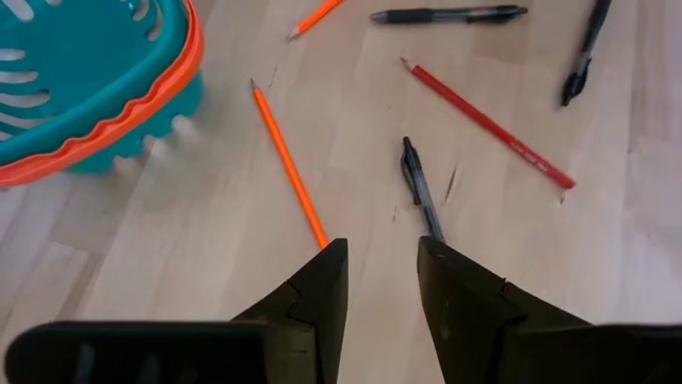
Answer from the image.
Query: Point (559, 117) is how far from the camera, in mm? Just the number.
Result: 287
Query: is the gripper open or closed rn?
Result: The gripper is open, with a gap between its two fingers.
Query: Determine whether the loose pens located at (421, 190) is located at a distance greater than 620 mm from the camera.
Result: no
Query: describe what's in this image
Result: A wrist-camera view of a light wooden surface with black pens, orange pencils and a red pencil scattered on it, stacked teal and orange plastic baskets at the upper left, and two dark gripper fingers at the bottom.
